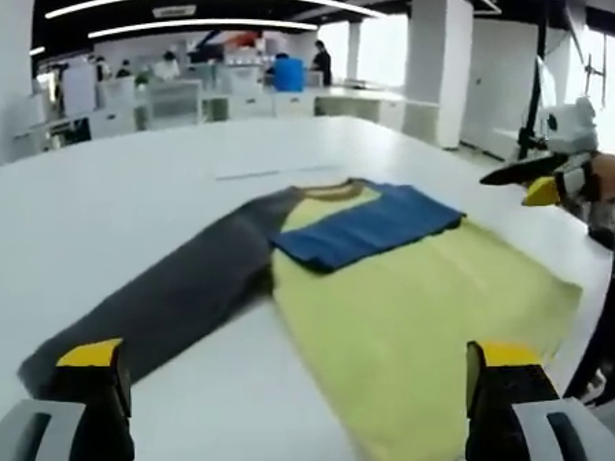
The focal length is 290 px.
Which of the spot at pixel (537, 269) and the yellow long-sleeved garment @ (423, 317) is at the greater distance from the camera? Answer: the spot at pixel (537, 269)
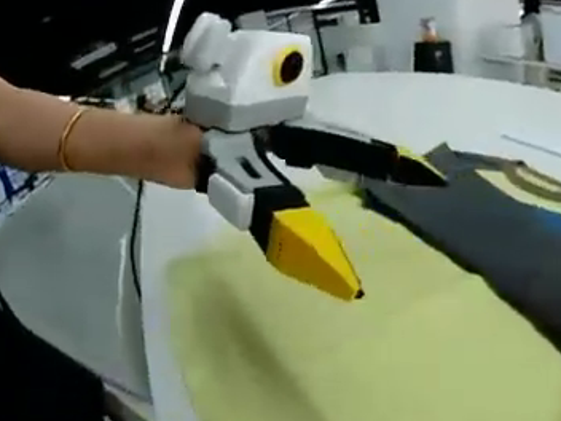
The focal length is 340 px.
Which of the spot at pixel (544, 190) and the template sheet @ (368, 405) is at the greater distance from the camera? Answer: the spot at pixel (544, 190)
